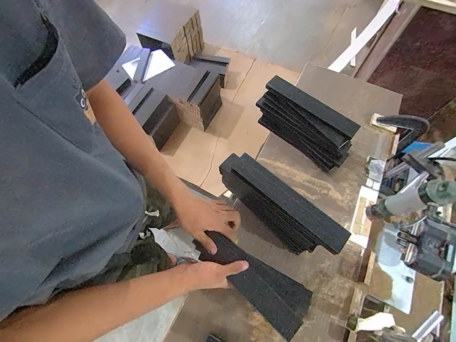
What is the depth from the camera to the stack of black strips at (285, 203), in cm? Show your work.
Edge pixels: (220, 165), (336, 254)
True span across the view ≈ 36.9 cm
Span in the image = sqrt((336 - 220)^2 + (254 - 165)^2) = 146 px
Focal length ≈ 220 px
Distance = focal length * true span / span in the image = 220 * 36.9 / 146 = 55.6 cm
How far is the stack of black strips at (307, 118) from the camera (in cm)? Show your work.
Edge pixels: (258, 99), (348, 153)
True span across the view ≈ 32.1 cm
Span in the image = sqrt((348 - 258)^2 + (153 - 99)^2) = 105 px
Distance = focal length * true span / span in the image = 220 * 32.1 / 105 = 67.3 cm
